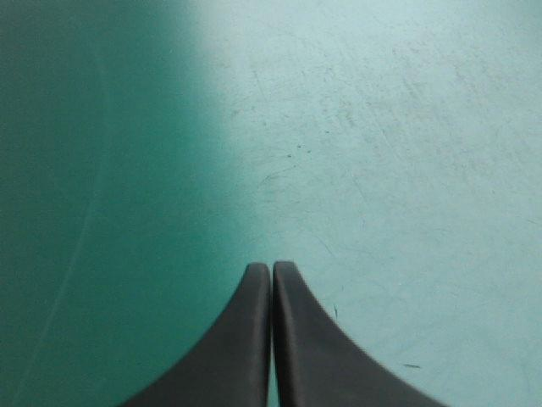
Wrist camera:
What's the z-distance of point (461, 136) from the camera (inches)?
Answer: 14.1 in
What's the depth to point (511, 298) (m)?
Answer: 0.268 m
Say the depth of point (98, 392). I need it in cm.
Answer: 24.2 cm
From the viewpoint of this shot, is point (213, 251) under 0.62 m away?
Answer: Yes
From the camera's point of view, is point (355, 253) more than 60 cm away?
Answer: No
